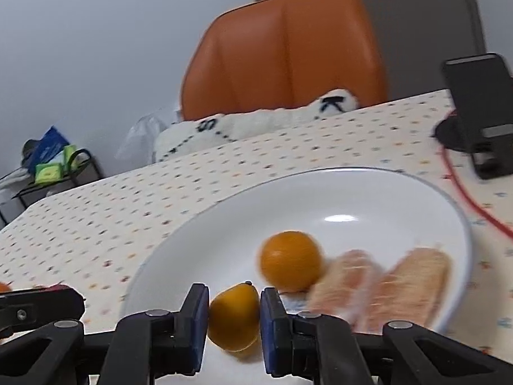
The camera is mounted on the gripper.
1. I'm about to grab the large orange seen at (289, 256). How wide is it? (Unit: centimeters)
Around 3.8 centimetres
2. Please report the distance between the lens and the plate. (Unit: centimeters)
Around 27.0 centimetres
